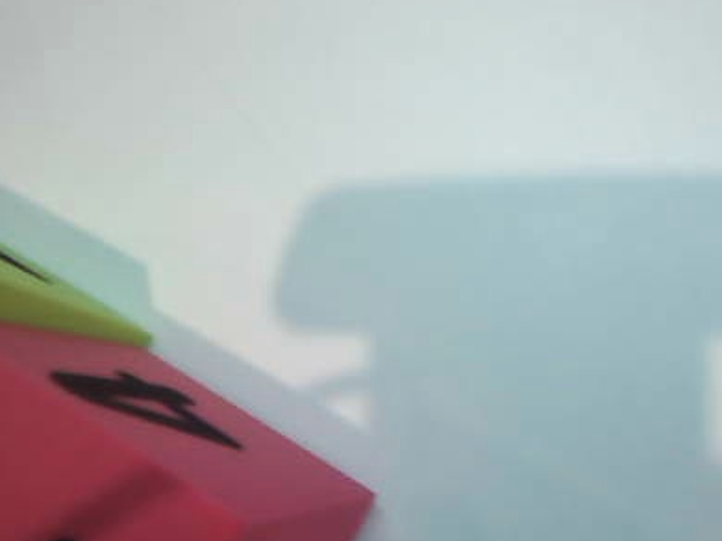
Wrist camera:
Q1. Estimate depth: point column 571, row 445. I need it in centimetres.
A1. 13.2

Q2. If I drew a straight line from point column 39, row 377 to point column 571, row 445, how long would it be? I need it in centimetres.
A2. 8.0

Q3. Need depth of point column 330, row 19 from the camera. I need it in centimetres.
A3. 16.0

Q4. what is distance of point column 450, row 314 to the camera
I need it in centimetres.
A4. 14.2

